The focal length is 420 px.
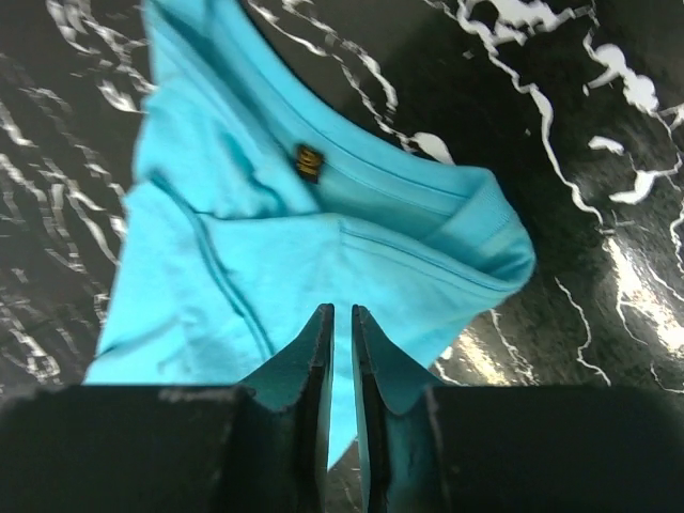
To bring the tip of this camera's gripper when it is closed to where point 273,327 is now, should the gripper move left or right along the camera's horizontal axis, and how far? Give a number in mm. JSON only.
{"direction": "left", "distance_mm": 42}

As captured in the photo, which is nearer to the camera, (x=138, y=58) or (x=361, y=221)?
(x=361, y=221)

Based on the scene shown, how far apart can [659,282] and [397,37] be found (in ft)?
0.48

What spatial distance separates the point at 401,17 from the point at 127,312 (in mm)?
268

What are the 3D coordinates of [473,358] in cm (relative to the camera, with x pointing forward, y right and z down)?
(21.3, 6.5, 5.0)

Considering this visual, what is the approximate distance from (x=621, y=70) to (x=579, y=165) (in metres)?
0.04

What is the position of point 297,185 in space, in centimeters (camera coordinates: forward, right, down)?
(20.5, -2.4, -3.7)

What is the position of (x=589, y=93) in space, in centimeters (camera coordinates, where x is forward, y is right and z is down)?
(15.3, 9.0, -6.2)

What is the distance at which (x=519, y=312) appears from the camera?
0.638ft

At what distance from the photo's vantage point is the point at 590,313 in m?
0.18

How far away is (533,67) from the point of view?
0.517 feet

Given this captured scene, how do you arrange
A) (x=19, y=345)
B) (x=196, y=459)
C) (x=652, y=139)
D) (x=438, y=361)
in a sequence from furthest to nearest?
(x=19, y=345) > (x=438, y=361) > (x=652, y=139) > (x=196, y=459)

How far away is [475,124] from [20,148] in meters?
0.32

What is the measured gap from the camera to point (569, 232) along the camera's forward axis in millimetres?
173

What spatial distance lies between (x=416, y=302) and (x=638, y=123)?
112mm

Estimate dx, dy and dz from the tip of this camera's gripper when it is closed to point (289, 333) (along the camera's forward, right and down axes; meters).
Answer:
(0.097, -0.032, 0.023)

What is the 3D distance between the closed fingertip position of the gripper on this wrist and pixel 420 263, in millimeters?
53

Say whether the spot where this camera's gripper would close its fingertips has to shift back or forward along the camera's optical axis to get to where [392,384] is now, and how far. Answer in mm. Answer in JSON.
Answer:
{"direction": "back", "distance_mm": 69}

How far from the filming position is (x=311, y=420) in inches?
3.24

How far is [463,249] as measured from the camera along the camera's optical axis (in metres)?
0.18

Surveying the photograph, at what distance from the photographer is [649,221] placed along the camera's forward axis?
6.31 inches

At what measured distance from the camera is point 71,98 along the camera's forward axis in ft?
0.87

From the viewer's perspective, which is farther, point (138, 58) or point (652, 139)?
point (138, 58)

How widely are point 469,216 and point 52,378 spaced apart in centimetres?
44.4

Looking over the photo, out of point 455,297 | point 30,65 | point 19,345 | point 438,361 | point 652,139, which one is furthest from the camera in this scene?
point 19,345

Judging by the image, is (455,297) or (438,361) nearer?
(455,297)

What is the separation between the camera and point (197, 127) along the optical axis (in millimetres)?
218
